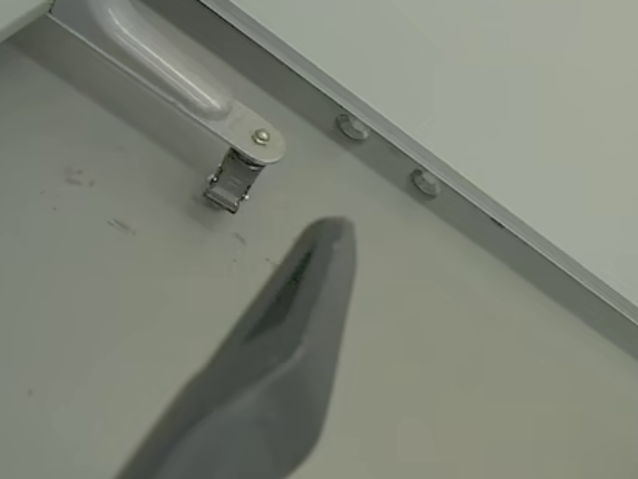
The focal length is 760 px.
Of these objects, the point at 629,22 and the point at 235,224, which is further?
the point at 235,224

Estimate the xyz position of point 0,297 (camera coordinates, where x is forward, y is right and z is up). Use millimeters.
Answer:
(567, -211, -38)

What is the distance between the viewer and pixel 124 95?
70.7 centimetres

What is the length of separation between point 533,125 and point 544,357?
0.262 m

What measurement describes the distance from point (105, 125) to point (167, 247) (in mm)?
124

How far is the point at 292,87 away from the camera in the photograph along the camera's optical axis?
820 millimetres

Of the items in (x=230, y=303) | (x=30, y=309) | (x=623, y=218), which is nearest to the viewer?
(x=30, y=309)

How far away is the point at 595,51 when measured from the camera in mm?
615

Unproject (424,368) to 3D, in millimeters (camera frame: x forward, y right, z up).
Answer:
(709, 99, -121)

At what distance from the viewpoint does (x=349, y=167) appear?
804 millimetres

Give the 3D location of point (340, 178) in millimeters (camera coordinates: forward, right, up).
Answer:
(789, 24, 64)

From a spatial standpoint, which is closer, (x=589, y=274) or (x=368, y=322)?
(x=368, y=322)

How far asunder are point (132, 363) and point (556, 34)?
0.427m

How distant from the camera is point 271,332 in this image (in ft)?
0.293

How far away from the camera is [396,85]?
71.2 centimetres

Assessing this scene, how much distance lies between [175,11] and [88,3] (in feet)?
0.619

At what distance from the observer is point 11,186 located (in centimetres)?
61.6

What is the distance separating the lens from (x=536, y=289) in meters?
0.847

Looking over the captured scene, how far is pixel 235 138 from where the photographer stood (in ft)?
2.120

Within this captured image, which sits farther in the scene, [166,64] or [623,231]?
[623,231]

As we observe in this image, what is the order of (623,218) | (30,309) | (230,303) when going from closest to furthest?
(30,309) < (230,303) < (623,218)

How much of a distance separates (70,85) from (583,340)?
1.925 feet
